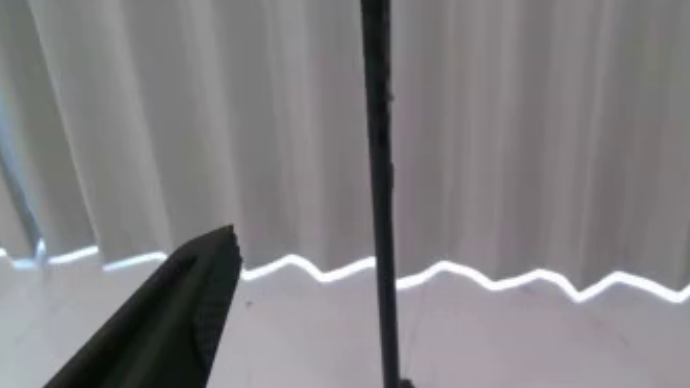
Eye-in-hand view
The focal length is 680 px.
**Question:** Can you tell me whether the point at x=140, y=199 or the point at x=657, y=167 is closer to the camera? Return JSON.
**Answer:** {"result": "point at x=657, y=167"}

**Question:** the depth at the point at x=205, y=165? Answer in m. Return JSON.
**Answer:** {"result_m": 1.6}

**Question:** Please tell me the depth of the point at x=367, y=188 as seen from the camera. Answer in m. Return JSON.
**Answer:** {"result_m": 1.5}

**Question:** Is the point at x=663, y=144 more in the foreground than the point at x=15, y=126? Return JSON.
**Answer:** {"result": true}

